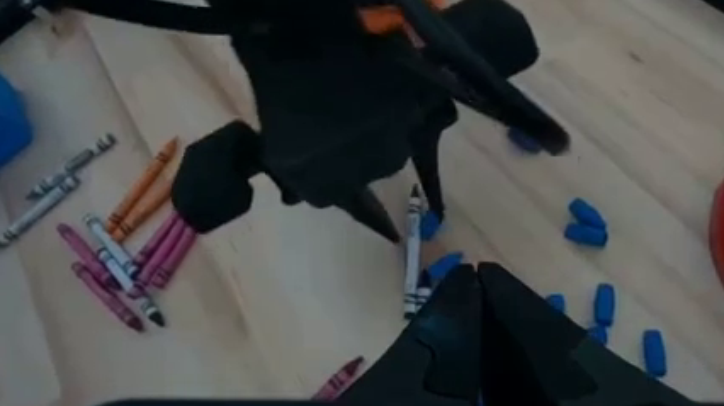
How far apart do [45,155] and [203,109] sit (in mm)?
164

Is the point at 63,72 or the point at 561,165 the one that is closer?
the point at 561,165

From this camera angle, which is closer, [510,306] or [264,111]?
[510,306]

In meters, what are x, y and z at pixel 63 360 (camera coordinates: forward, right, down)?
(0.428, -0.216, 0.115)

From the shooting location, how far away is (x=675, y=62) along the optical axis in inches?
13.71

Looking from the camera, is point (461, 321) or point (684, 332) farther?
point (684, 332)

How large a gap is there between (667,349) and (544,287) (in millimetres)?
73

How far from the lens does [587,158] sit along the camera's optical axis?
34.5 centimetres

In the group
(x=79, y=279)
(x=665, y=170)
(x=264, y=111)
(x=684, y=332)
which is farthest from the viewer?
(x=79, y=279)

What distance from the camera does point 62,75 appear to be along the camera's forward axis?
57.2cm

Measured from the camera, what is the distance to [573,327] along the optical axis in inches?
2.99

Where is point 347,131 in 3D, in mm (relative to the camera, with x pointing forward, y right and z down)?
(201, -5, -26)

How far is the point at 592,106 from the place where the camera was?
0.36 metres

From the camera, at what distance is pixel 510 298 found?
8.7 centimetres

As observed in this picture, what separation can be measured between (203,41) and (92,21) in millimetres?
154

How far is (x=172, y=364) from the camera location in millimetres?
395

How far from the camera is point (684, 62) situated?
346 millimetres

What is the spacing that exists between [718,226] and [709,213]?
0.02 meters

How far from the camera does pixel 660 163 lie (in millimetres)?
326

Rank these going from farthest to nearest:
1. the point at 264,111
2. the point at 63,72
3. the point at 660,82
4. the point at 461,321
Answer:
1. the point at 63,72
2. the point at 660,82
3. the point at 264,111
4. the point at 461,321

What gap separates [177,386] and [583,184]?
11.80 inches

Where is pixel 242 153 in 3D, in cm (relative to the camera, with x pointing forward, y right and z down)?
(28.1, -5.8, -2.4)

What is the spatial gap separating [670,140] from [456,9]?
0.558 ft
